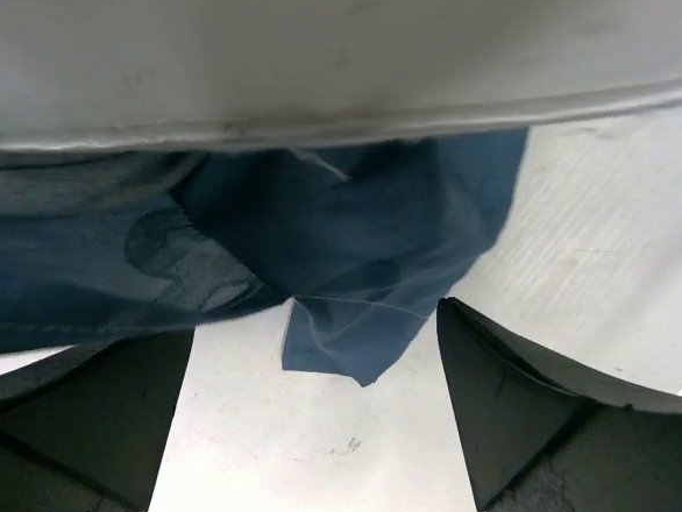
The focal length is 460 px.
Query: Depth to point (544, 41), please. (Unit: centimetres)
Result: 16.3 centimetres
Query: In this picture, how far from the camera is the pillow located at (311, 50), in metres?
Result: 0.156 metres
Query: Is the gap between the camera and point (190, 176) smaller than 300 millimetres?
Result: yes
